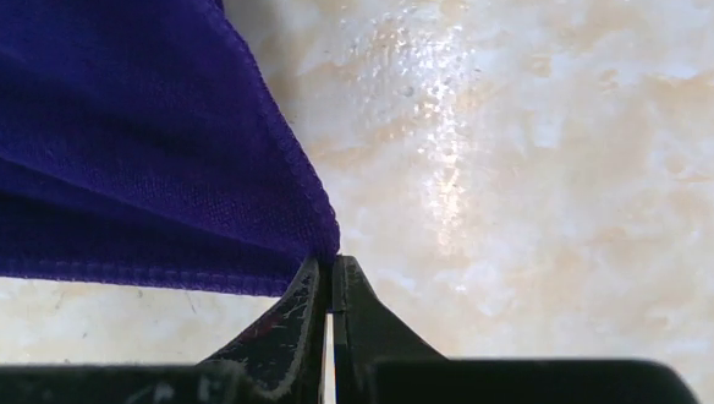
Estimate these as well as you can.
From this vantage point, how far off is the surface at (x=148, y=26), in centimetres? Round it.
17 cm
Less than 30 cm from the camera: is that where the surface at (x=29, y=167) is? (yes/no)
Yes
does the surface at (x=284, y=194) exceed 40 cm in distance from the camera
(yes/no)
No
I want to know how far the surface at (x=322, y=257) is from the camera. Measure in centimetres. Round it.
14 cm
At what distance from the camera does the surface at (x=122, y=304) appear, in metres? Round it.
0.23 m
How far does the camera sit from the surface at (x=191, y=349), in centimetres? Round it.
24 cm
